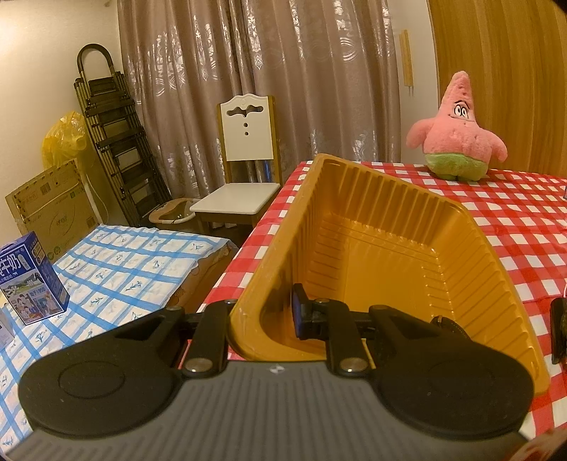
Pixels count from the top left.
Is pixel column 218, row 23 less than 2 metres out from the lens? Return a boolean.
True

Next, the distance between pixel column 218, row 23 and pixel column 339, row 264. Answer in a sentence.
I'd say 1.68 metres.

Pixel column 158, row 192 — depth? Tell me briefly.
Estimated at 2.09 metres.

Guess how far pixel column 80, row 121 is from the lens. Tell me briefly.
Estimated at 1.26 metres.

